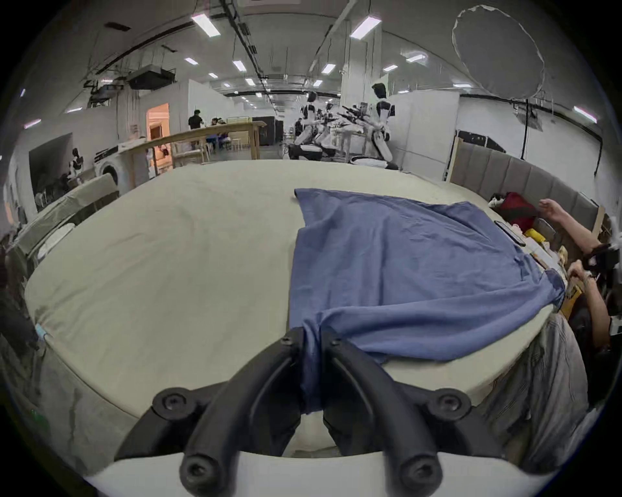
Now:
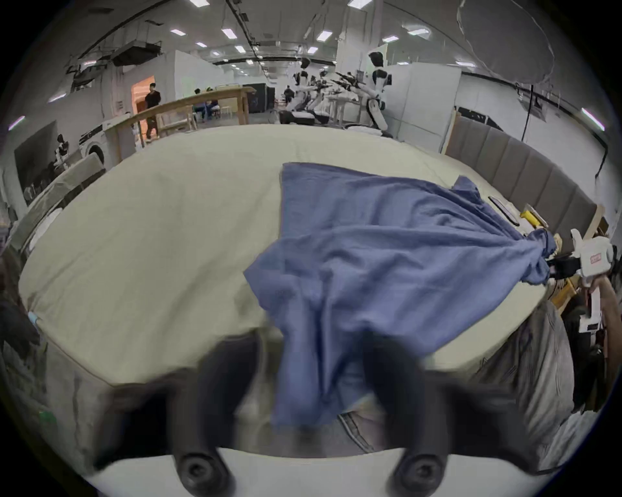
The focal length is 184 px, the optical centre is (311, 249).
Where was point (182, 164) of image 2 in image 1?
[199, 196]
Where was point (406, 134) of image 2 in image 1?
[410, 165]
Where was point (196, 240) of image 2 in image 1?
[220, 275]
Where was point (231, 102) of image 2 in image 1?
[242, 135]
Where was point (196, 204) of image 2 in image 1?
[217, 238]
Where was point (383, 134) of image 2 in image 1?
[388, 165]
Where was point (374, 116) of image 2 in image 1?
[380, 148]
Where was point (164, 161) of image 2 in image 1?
[180, 190]
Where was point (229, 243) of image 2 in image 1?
[254, 280]
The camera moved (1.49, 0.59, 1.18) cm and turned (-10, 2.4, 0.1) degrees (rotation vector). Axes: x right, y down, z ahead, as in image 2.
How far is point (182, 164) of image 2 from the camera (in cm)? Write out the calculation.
Same point in image 1: (199, 196)
Lens distortion: too large to triangulate
Estimated depth ≈ 35.1 cm
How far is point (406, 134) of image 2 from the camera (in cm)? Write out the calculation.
Same point in image 1: (410, 165)
Lens distortion: too large to triangulate
Estimated depth ≈ 257.3 cm
